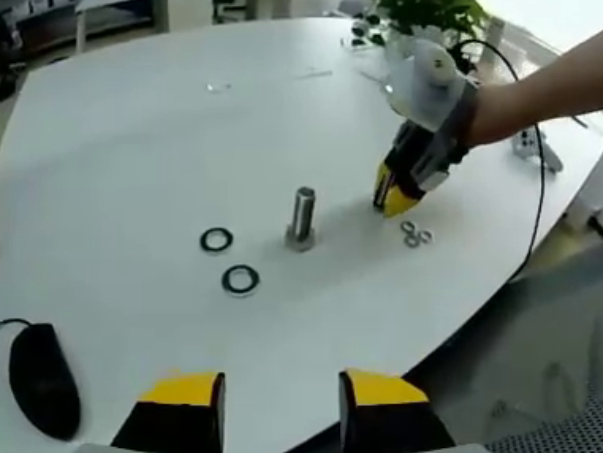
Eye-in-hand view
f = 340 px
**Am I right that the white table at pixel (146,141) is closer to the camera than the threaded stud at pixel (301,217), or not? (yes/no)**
No

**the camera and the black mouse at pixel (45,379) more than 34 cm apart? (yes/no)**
No

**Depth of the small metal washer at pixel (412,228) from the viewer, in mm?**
About 393 mm

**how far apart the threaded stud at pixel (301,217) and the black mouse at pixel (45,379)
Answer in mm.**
About 283 mm

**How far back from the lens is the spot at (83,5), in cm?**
About 217.2 cm

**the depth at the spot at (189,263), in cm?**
About 32.5 cm

